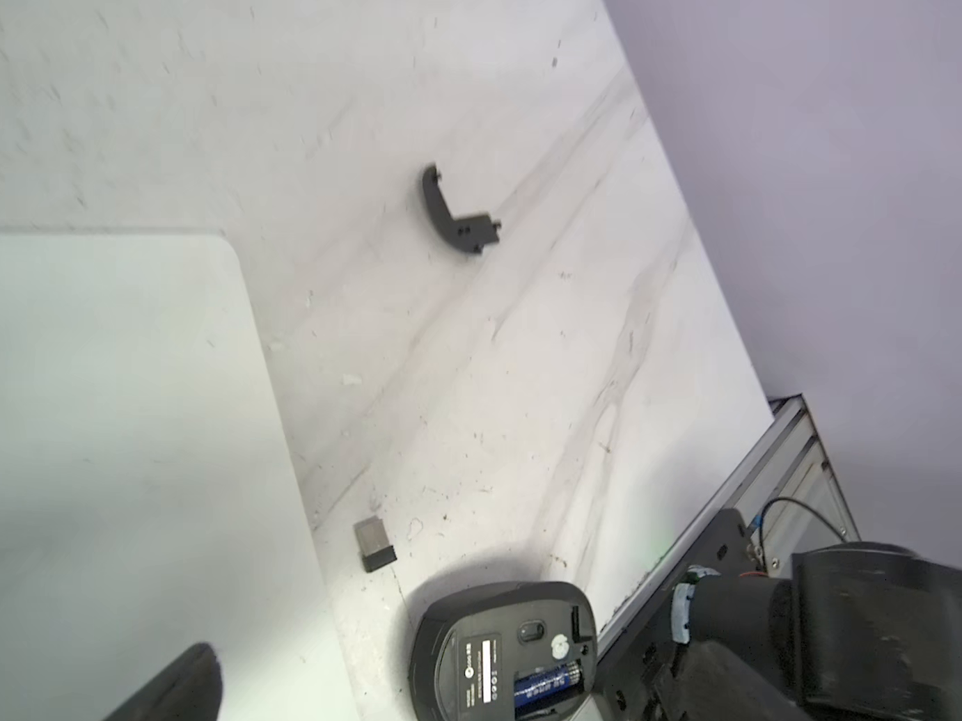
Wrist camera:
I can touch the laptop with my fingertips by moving 136 mm left, 8 mm up and 59 mm forward.
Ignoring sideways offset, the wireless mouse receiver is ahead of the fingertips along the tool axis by 101 mm.
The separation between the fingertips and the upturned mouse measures 126 mm.
